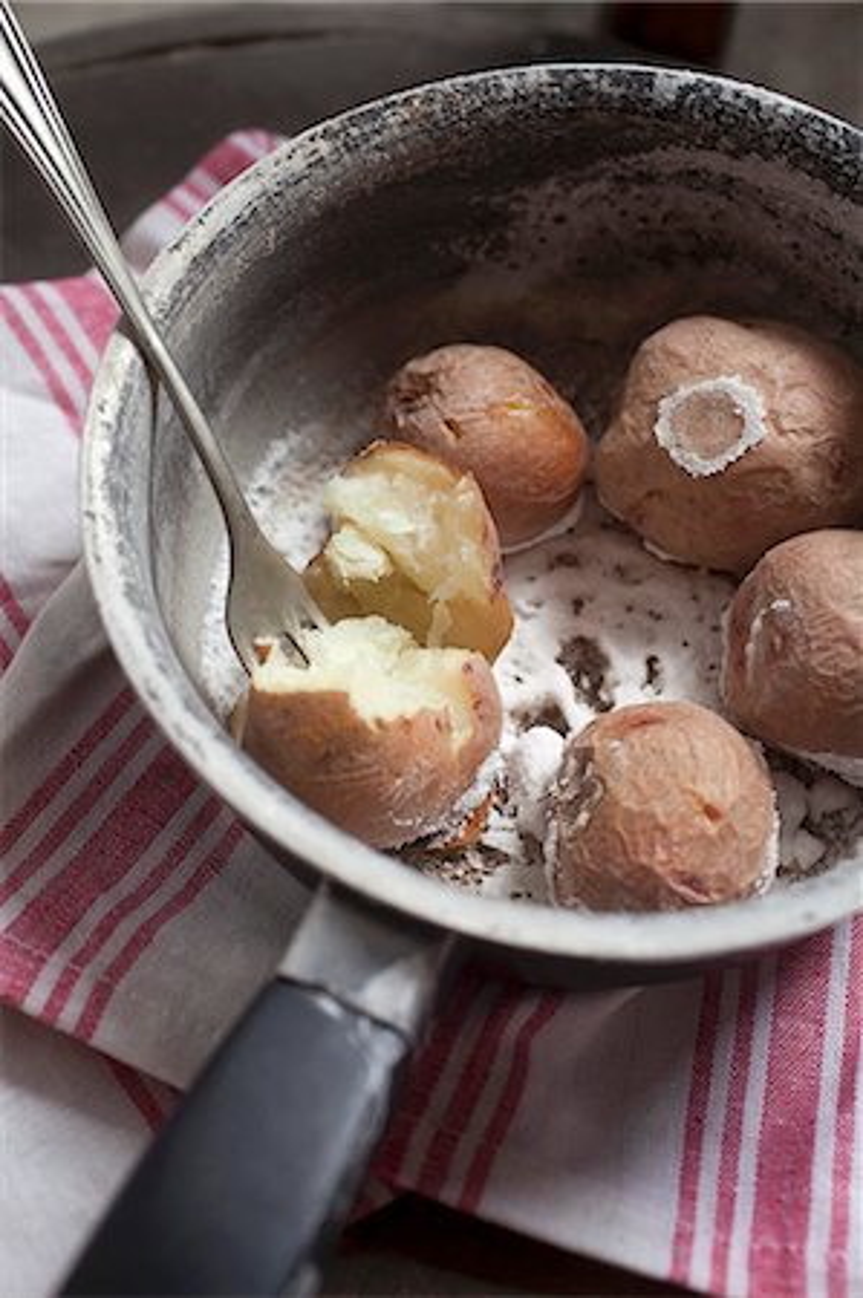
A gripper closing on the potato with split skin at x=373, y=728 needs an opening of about 2.2 in.
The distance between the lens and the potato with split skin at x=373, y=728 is 24.3 in.
